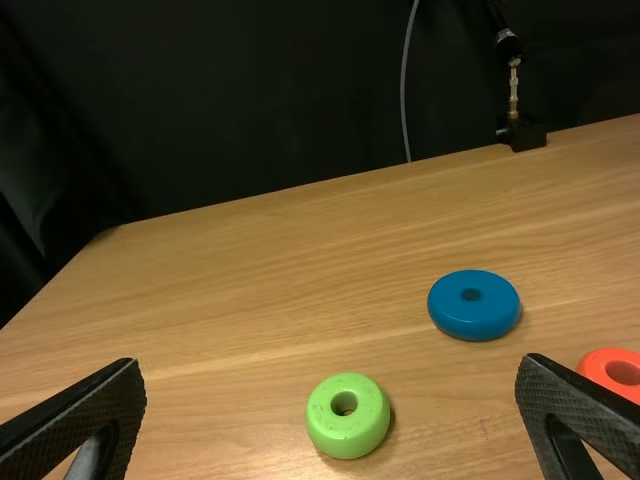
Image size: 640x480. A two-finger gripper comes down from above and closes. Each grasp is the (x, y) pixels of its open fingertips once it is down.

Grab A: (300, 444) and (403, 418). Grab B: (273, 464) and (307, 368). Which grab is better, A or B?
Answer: A

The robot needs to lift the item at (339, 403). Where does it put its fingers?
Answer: [[292, 439], [405, 403]]

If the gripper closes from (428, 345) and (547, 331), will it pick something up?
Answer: No

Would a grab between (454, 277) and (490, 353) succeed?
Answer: Yes

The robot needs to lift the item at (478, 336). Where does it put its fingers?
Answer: [[414, 309], [535, 311]]

